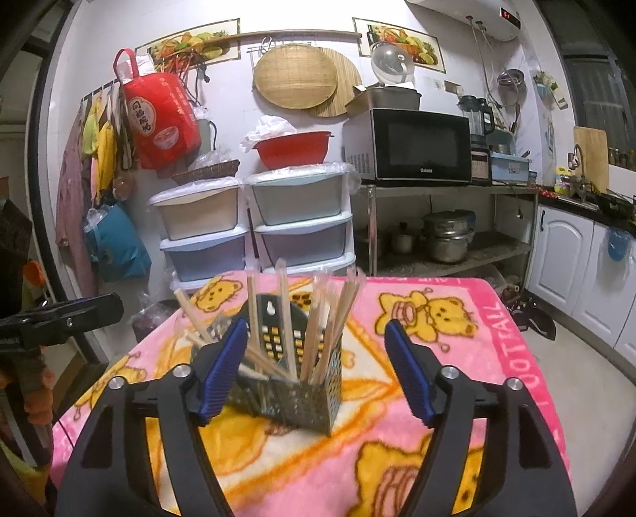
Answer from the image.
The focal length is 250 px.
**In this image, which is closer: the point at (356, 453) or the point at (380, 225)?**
point at (356, 453)

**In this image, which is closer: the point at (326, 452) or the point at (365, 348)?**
point at (326, 452)

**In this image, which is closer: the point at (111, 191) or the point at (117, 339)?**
point at (111, 191)

